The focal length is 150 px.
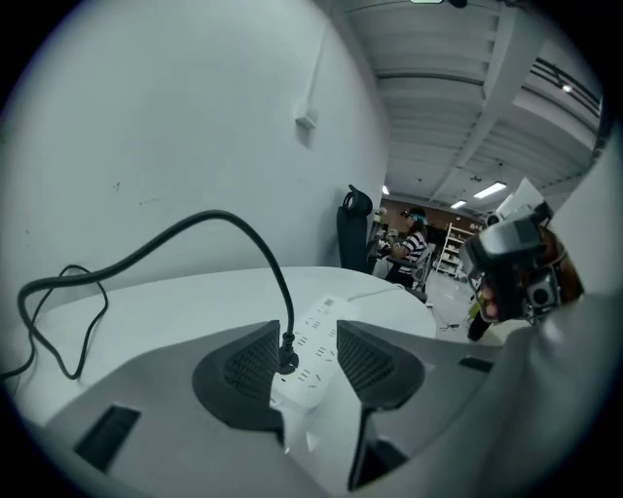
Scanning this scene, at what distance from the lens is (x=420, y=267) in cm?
135.5

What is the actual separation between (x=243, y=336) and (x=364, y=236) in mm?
1070

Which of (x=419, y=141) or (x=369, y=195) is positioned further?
(x=419, y=141)

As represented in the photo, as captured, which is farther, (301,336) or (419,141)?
(419,141)

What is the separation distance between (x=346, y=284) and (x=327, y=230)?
1.623 ft

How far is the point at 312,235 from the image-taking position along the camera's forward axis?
2.576 ft

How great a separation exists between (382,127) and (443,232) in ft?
14.742

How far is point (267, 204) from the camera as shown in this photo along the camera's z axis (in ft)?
1.599

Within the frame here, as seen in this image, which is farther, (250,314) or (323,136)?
(323,136)

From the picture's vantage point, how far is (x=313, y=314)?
0.813 ft

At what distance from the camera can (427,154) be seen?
2.105m

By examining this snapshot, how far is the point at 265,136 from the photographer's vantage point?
391 millimetres

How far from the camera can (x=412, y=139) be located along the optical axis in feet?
6.214

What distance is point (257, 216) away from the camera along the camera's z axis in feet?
1.541

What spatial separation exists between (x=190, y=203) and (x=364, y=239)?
1.018 m

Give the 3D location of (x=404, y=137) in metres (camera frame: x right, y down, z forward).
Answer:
(1.600, -1.924, 1.924)

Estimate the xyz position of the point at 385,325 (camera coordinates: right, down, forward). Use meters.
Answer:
(0.168, 0.174, 0.290)

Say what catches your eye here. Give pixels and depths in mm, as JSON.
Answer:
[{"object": "plug", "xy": [288, 361], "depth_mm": 143}, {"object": "power strip", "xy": [321, 326], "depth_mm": 223}]
